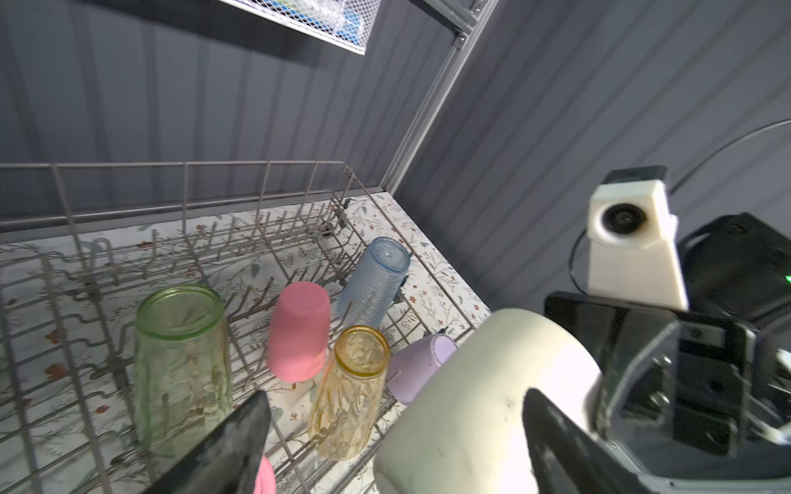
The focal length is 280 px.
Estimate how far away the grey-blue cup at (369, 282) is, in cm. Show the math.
Real size ≈ 7.1 cm
Edges: (353, 273), (394, 298)
Size in pixels = √((394 − 353)² + (298 − 273)²) = 48 px
Depth = focal length × real size ÷ size in pixels = 280 × 7.1 ÷ 48 = 41.4 cm
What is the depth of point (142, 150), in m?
0.41
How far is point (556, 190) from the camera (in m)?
0.62
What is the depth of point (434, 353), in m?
0.37
